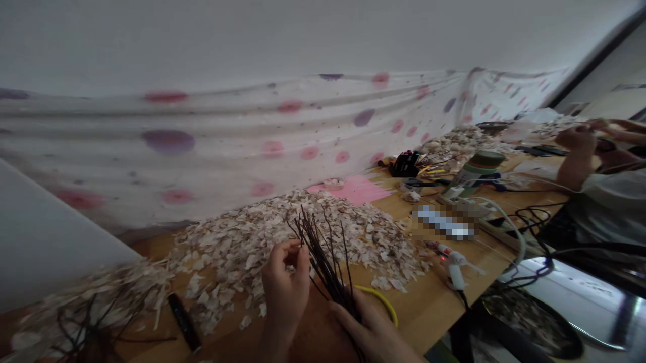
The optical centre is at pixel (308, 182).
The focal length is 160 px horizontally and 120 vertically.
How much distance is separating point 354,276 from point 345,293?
6.17 inches

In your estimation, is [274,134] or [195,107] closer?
[195,107]

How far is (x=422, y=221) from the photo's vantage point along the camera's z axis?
1.797ft

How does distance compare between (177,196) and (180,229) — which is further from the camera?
(180,229)

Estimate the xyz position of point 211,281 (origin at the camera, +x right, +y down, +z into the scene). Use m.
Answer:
(-0.235, 0.319, 0.387)

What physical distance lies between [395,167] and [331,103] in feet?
1.602

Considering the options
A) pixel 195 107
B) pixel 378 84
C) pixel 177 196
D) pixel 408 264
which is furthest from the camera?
pixel 378 84

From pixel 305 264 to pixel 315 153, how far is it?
48.2cm

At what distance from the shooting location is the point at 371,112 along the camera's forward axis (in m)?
0.608

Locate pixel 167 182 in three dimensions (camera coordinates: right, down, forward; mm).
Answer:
(-386, 3, 437)

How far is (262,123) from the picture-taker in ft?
1.441

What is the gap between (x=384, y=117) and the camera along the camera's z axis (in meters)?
0.657

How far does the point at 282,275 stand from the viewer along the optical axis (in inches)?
8.39

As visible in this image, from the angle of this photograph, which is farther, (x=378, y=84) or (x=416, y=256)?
(x=378, y=84)

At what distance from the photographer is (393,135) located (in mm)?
774

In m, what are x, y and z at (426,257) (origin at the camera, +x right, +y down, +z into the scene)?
(0.306, 0.259, 0.412)

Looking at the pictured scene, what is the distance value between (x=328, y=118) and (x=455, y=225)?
59.2 centimetres

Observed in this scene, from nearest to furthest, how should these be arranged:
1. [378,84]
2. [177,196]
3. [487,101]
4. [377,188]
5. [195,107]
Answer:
[195,107] → [177,196] → [378,84] → [377,188] → [487,101]

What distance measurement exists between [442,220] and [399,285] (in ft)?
0.993

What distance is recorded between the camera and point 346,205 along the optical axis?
0.591 meters

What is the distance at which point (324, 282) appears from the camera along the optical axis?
264 millimetres

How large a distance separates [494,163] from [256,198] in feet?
2.607

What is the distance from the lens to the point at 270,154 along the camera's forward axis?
52.1 cm
